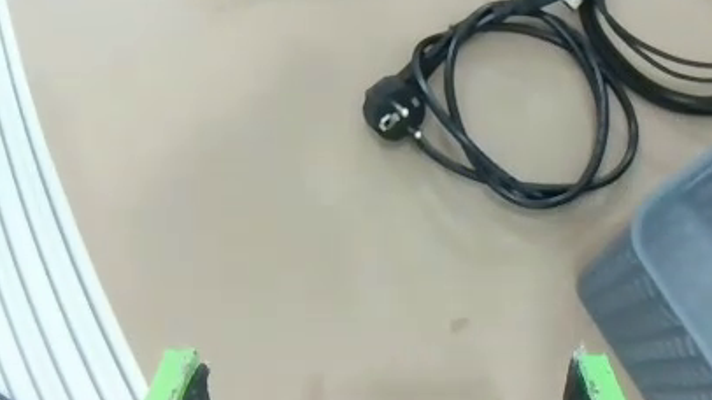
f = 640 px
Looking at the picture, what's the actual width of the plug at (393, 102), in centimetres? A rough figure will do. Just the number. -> 4
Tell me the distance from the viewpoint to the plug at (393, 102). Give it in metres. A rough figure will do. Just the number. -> 0.39
